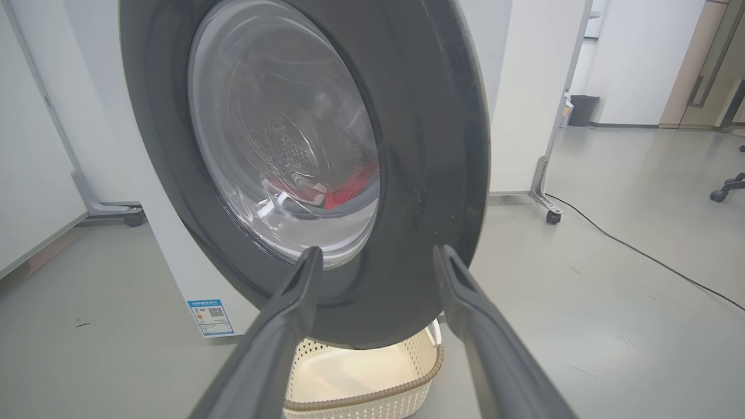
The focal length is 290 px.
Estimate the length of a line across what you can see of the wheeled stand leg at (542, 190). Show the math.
Actual span ≈ 22.6 cm
Edge pixels: (536, 169), (552, 224)
Span in pixels = √((552 − 536)² + (224 − 169)²) = 57 px
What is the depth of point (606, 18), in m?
2.17
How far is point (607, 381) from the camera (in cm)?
51.7
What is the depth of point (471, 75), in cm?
14.7
